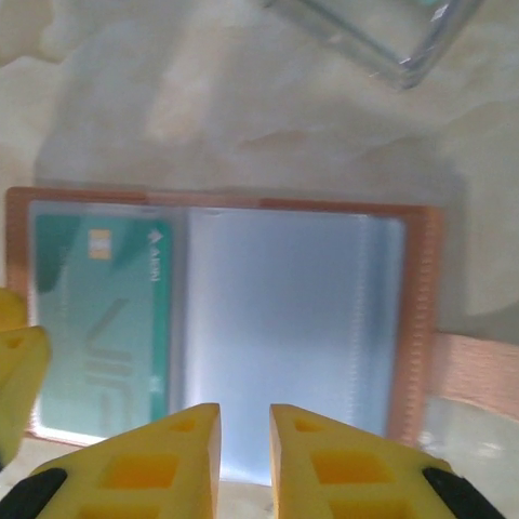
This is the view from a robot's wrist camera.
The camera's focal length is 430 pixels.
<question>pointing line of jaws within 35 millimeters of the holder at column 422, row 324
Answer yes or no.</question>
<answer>no</answer>
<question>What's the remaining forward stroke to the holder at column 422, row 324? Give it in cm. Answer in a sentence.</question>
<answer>The gripper's remaining advance to be level with the holder at column 422, row 324 is 4.7 centimeters.</answer>
